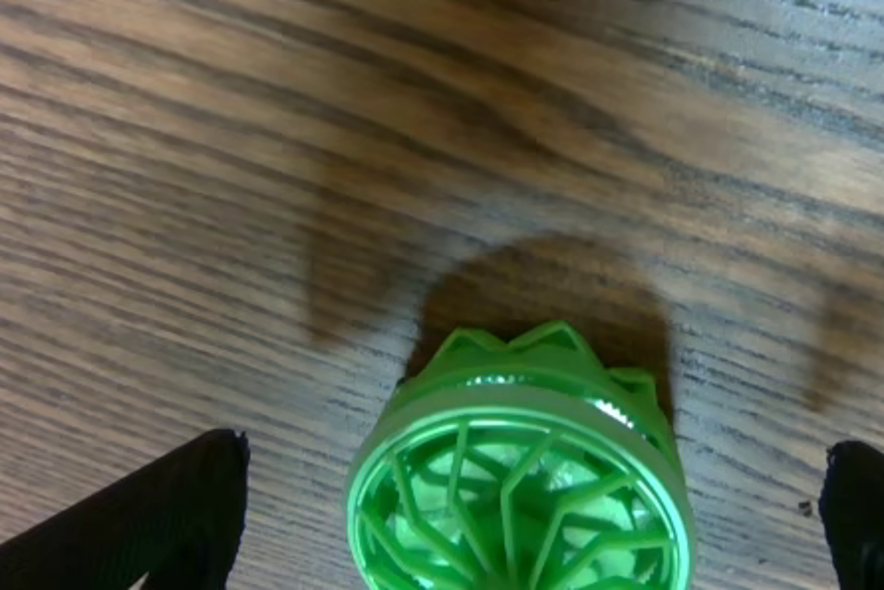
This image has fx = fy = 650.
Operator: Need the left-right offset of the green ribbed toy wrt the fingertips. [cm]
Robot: 0.2 cm to the left.
